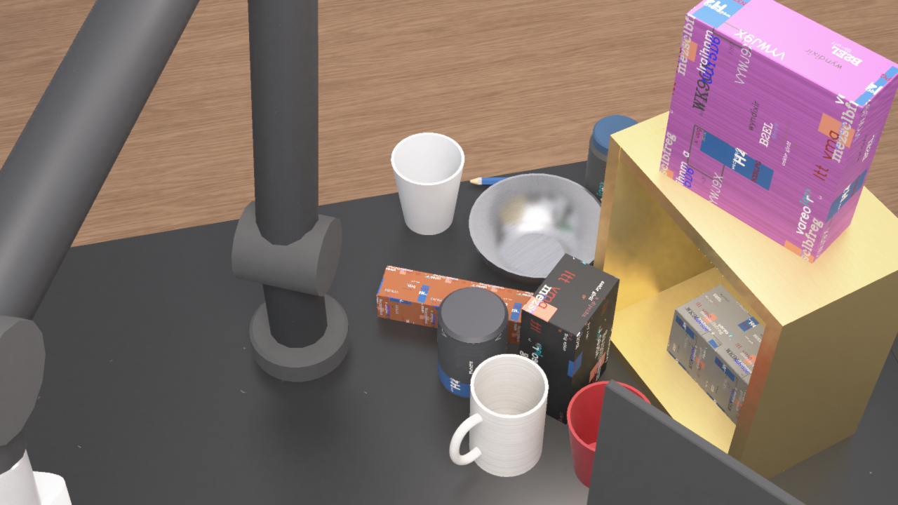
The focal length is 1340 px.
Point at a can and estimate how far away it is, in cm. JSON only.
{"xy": [468, 335], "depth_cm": 137.1}
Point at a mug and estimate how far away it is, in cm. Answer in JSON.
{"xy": [501, 433], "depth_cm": 132.8}
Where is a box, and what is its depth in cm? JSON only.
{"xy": [776, 120], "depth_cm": 112.1}
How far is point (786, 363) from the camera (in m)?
1.207
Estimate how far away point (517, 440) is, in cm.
133.9
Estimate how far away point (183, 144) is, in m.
3.007
